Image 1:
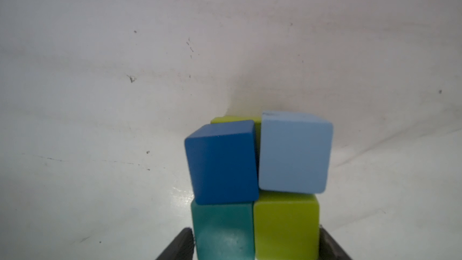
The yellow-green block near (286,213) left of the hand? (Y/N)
N
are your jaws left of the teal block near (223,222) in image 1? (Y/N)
N
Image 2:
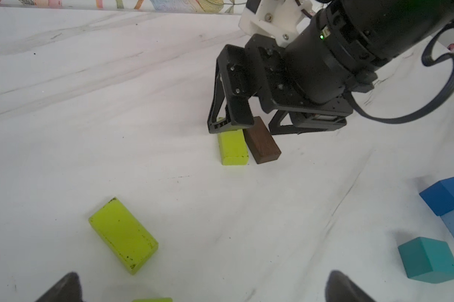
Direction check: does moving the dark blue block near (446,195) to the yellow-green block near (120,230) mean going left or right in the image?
left
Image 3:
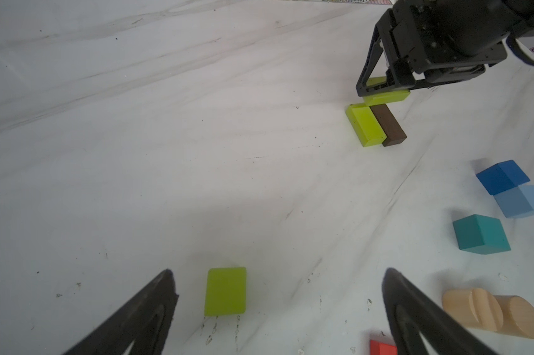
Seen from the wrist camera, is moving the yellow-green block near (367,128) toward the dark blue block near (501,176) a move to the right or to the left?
right
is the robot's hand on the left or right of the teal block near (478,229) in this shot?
left
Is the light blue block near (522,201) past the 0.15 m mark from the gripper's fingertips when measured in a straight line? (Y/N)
Y
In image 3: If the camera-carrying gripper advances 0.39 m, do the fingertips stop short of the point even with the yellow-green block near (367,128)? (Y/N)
N
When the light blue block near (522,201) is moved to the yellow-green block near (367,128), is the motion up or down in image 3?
up
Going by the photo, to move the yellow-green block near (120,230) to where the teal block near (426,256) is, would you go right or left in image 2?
right
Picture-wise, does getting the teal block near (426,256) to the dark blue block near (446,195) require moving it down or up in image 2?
up
